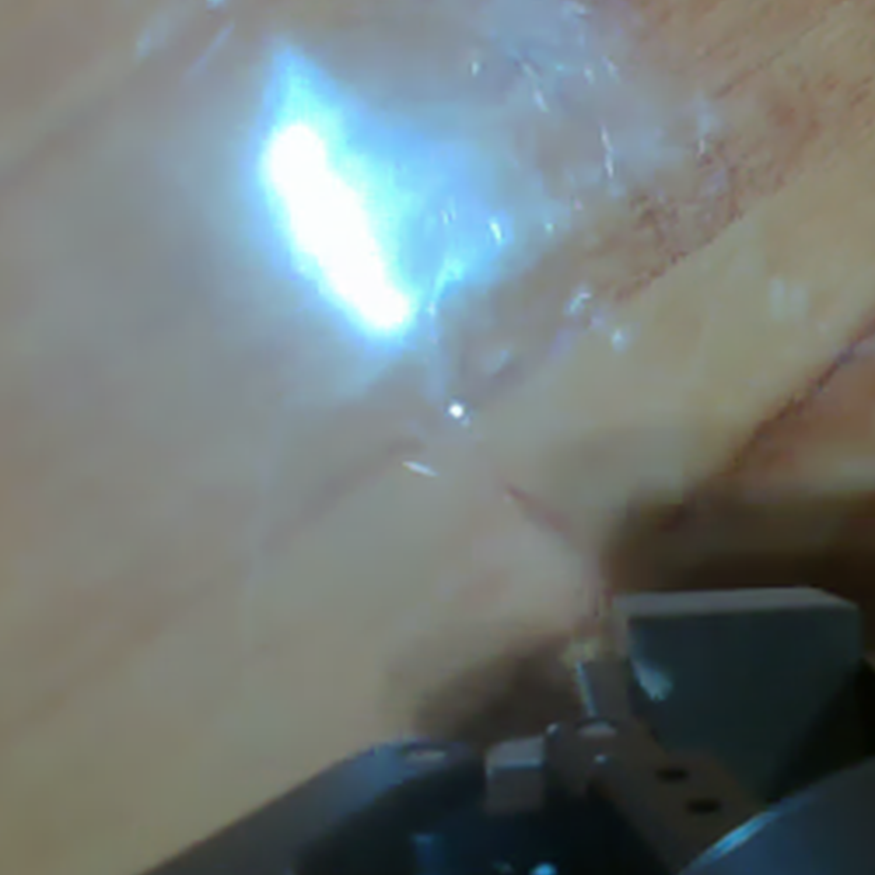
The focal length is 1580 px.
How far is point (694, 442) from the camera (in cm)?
34.1
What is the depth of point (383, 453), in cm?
34.2
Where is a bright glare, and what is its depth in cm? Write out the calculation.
Pixel: (323, 204)
Edges: (281, 126), (384, 332)
Apparent span = sqrt((384 - 281)^2 + (332 - 126)^2) = 230 px
Actual span: about 5.0 cm
Distance from the camera = focal length * actual span / apparent span = 1580 * 5.0 / 230 = 34.3 cm
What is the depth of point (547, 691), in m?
0.342
